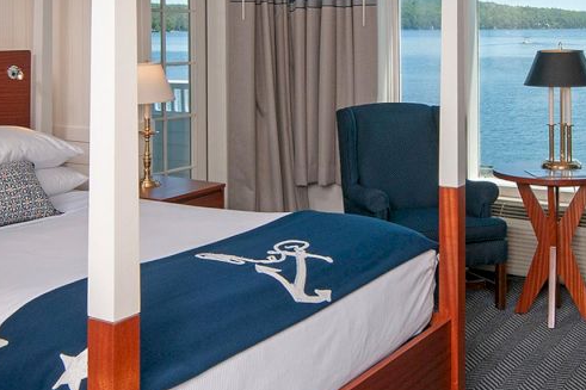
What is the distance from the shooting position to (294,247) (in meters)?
3.02

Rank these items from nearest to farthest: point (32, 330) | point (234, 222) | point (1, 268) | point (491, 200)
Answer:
1. point (32, 330)
2. point (1, 268)
3. point (234, 222)
4. point (491, 200)

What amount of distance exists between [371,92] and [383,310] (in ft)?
9.24

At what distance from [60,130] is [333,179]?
5.90 feet

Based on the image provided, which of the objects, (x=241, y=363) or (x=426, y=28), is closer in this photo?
(x=241, y=363)

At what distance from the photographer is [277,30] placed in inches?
225

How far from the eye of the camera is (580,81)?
460cm

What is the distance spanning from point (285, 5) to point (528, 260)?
2.02 m

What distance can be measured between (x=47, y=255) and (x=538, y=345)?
229 cm

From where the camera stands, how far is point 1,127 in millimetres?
3933

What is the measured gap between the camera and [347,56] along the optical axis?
5.59 metres

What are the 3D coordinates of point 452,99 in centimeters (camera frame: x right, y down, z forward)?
(51, -30, 309)

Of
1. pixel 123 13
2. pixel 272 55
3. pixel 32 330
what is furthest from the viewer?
pixel 272 55

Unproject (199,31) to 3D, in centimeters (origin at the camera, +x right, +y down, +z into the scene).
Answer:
(-53, -93, 557)

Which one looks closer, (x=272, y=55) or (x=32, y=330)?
(x=32, y=330)

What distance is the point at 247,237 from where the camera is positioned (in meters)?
3.18

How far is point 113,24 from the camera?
5.84 feet

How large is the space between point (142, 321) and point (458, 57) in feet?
4.56

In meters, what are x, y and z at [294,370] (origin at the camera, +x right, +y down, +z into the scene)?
(0.00, 0.44, 2.44)

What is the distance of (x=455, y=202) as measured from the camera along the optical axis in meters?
3.16

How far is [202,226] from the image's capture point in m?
3.44

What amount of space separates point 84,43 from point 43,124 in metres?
0.43

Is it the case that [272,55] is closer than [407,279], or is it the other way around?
[407,279]
